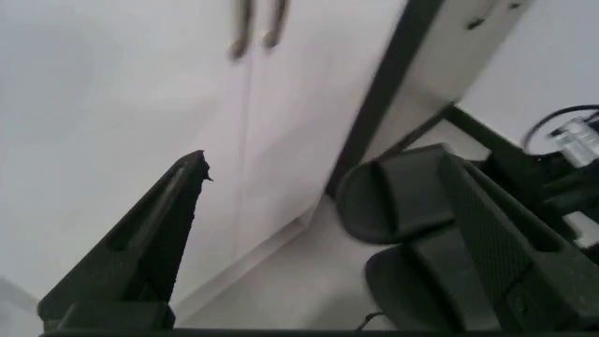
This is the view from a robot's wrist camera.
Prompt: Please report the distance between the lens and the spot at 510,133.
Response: Around 1201 mm.

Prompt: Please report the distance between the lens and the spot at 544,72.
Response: Around 1037 mm.

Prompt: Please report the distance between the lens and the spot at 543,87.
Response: Around 1058 mm.

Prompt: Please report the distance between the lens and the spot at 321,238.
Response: Around 841 mm.

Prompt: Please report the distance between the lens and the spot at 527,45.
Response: Around 1032 mm.

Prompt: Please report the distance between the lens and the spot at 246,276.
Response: Around 748 mm.

